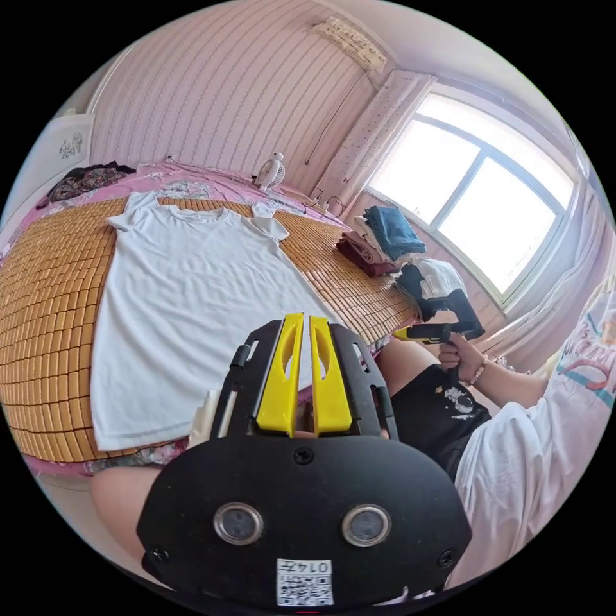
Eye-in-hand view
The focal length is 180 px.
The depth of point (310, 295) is 55.8 cm.
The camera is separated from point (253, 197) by 105.5 cm.
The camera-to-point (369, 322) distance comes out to 61.4 cm.
